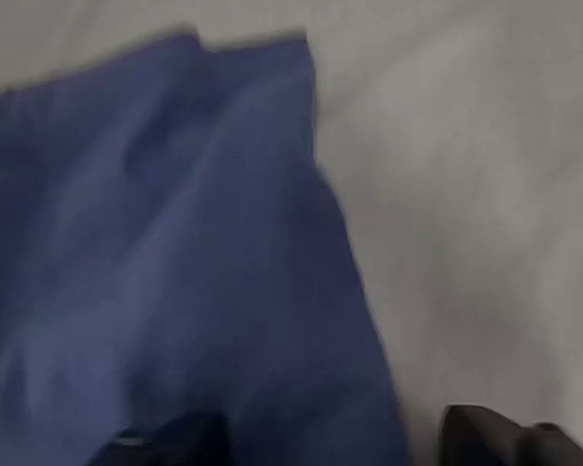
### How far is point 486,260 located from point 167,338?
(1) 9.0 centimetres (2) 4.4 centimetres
(1)

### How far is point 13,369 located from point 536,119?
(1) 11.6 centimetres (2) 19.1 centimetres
(2)

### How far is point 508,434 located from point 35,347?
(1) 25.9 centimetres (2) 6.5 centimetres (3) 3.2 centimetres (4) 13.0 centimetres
(4)

